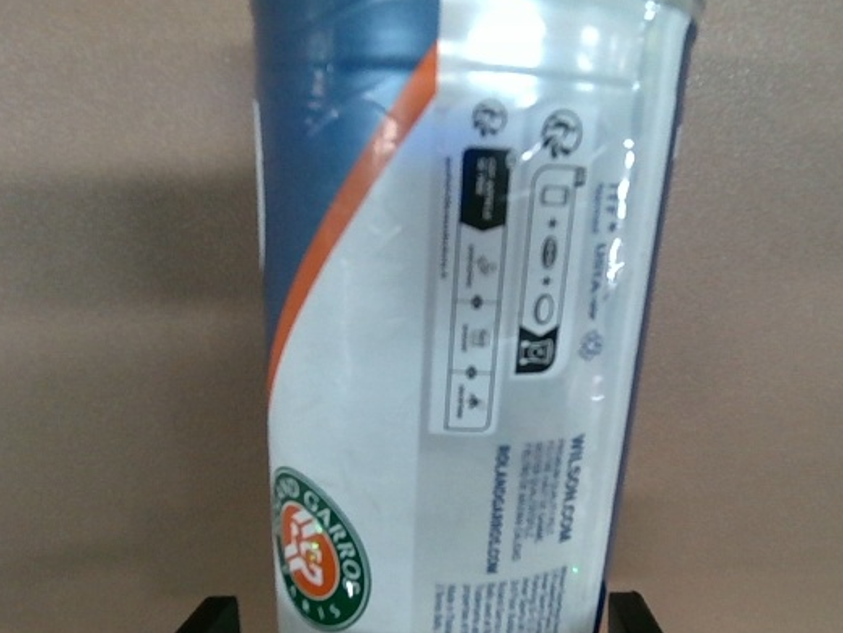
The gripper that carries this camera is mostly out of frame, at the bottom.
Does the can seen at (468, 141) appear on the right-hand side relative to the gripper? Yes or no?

Yes.

